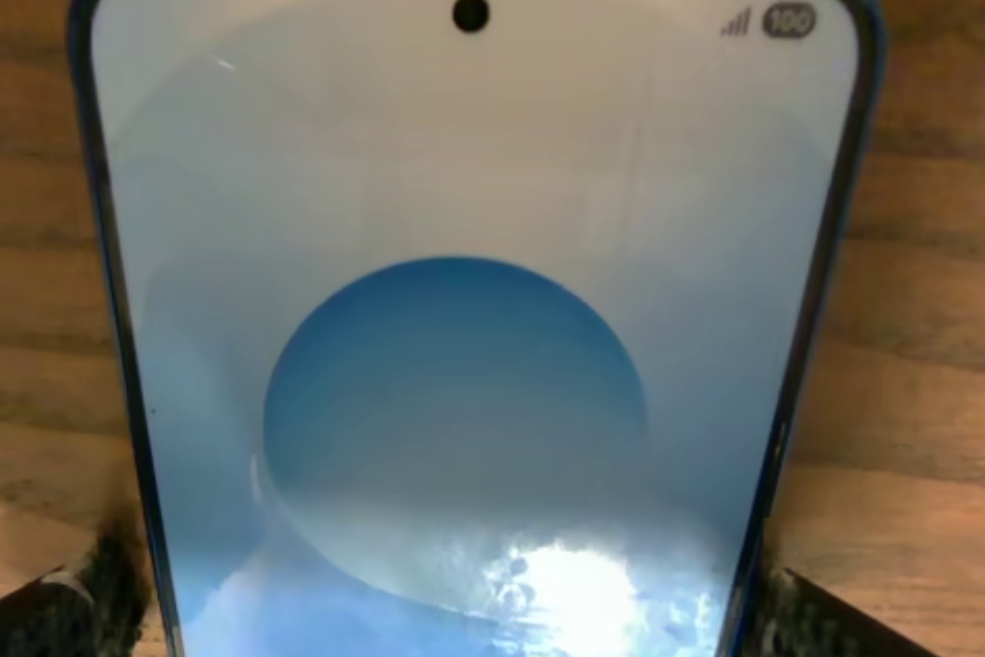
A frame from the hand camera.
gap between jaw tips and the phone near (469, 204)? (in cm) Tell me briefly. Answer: The straight-line distance between the gripper tips and the phone near (469, 204) is 5.7 cm.
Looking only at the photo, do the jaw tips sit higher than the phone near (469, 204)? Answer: No.
